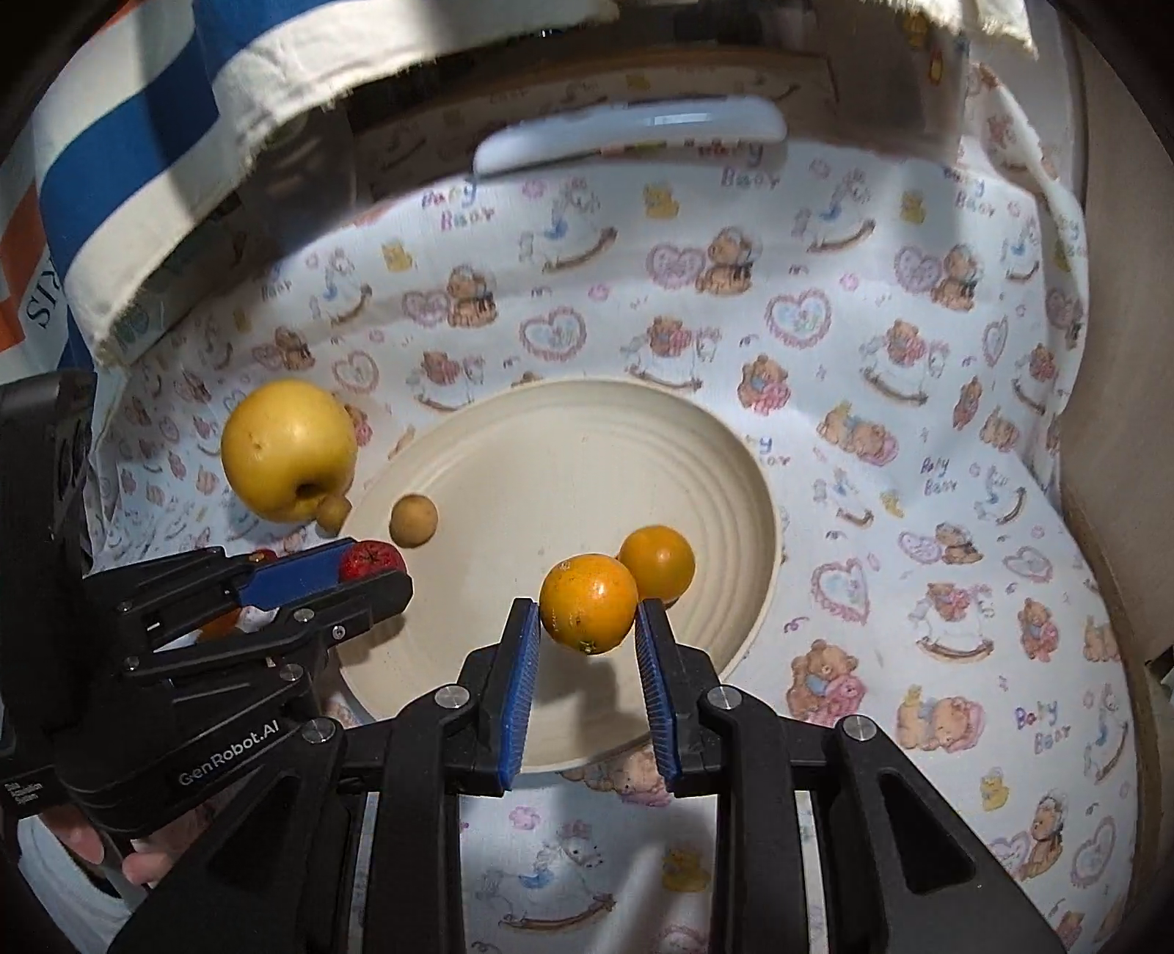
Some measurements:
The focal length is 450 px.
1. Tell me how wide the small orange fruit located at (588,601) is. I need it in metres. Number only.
0.026
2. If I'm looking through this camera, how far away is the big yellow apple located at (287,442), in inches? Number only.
7.8
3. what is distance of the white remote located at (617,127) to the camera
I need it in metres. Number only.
0.139
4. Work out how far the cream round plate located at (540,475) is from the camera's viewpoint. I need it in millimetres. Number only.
226
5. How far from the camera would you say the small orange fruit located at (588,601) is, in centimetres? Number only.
11.3
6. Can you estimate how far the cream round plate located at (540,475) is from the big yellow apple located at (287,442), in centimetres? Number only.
13.8
